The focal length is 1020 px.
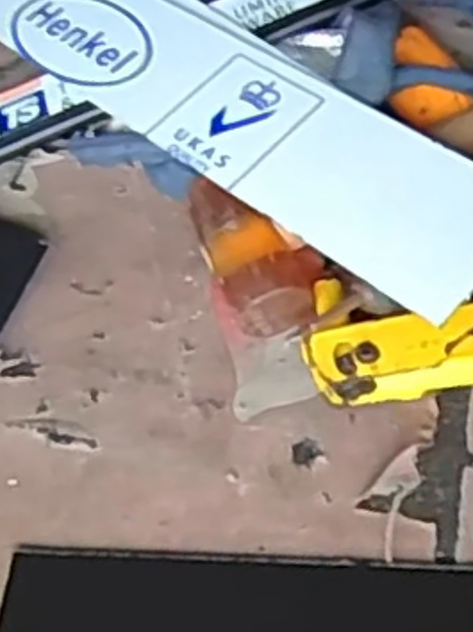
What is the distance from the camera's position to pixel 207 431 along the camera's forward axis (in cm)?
55.9

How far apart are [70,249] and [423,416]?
0.241 metres

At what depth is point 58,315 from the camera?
1.999 ft

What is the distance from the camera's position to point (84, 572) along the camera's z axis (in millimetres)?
524

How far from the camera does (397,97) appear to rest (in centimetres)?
61.6

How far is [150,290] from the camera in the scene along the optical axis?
617 millimetres

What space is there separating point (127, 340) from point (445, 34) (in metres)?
0.313

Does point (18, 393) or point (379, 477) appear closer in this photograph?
point (379, 477)

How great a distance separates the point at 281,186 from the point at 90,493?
189 millimetres

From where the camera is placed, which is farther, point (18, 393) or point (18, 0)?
point (18, 0)

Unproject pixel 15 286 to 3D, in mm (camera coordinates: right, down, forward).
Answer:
(-132, -19, 617)

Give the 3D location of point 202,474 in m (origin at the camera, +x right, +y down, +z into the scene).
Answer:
(-0.017, 0.080, 0.547)

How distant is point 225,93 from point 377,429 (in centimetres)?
21.4

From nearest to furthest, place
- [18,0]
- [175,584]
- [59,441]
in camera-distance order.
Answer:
[175,584], [59,441], [18,0]

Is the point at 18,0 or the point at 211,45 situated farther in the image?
the point at 18,0

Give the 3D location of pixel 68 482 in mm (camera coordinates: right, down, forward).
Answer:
(-87, 85, 552)

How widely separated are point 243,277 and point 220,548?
140 millimetres

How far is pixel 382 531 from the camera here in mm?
514

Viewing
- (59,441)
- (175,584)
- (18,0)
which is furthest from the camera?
(18,0)

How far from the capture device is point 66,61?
65.4 cm

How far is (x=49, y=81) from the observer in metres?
0.658

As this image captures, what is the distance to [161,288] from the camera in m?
0.616

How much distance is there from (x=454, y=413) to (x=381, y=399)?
39 mm
